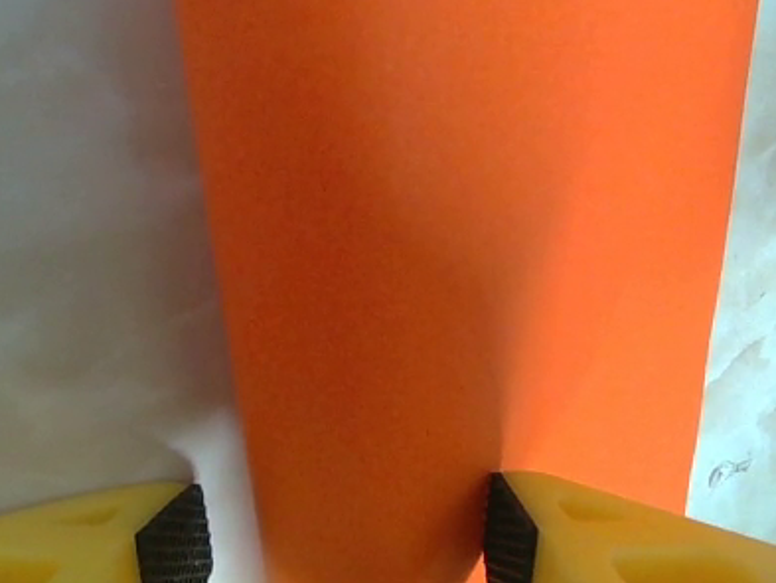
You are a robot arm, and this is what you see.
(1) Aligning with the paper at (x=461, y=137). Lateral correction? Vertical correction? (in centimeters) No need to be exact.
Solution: Right by 1 centimeter and up by 4 centimeters
